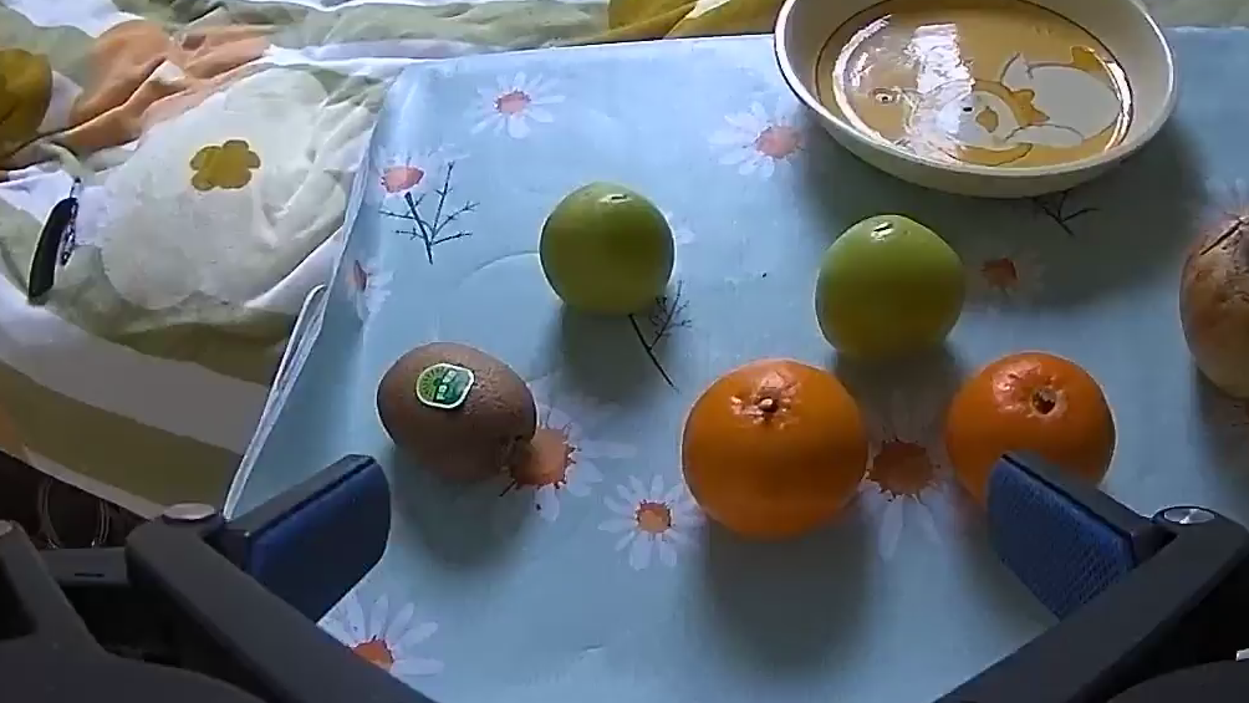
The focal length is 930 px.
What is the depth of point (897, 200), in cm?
40.9
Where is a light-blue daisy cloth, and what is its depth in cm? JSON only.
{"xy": [580, 594], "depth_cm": 30.3}
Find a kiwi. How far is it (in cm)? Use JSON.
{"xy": [455, 408], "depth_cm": 31.8}
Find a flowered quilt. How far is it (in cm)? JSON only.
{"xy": [173, 4], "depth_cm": 99.5}
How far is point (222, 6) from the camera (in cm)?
99.6
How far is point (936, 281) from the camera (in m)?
0.327
